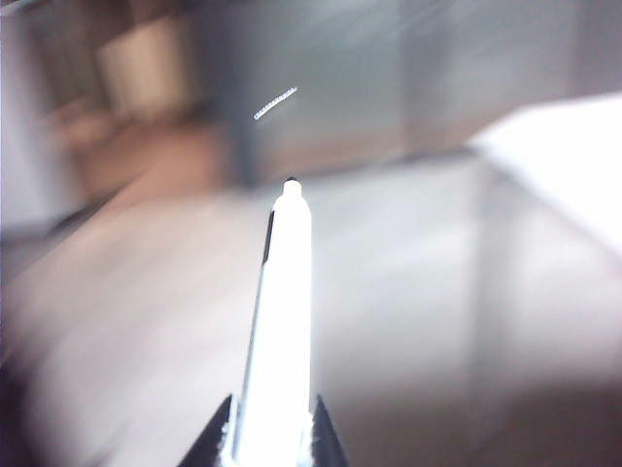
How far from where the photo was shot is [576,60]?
2798 mm

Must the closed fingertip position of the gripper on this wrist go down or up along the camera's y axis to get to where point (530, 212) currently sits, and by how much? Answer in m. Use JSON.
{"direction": "up", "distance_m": 0.141}

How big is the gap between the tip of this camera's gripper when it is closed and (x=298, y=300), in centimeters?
3.1

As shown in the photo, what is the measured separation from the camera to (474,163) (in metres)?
3.16

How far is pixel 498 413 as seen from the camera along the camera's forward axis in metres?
1.25

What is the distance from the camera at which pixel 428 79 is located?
2.79 m

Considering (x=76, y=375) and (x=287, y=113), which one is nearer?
(x=76, y=375)

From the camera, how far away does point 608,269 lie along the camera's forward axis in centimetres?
177.5

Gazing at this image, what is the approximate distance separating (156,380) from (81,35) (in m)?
2.54

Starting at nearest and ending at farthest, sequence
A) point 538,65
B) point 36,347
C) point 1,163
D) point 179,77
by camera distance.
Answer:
point 36,347
point 1,163
point 538,65
point 179,77

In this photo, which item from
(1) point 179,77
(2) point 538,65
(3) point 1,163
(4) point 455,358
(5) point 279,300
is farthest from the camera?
(1) point 179,77

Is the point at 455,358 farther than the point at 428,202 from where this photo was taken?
No

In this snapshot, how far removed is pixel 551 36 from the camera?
8.938 ft

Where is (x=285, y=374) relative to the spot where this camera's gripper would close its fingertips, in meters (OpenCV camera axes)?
(0.002, -0.006, 0.003)

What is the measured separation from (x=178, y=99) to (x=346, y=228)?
5.321ft

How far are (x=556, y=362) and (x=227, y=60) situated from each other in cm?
220.1

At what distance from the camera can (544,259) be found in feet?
6.29

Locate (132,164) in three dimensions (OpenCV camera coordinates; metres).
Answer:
(-1.355, -0.496, 3.271)

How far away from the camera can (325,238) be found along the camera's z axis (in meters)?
2.35

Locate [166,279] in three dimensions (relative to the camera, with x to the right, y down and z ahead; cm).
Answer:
(-69.2, 21.9, 204.6)

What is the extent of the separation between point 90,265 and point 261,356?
2.43 metres

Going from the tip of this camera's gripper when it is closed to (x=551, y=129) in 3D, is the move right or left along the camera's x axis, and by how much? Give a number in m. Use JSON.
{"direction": "right", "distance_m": 0.443}

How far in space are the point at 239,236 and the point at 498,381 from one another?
147.7 cm

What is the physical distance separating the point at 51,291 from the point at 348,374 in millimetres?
1468

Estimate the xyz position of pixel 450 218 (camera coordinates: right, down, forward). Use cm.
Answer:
(72.6, -7.5, 239.8)

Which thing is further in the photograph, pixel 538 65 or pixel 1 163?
pixel 538 65

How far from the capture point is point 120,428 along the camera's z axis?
4.222 feet
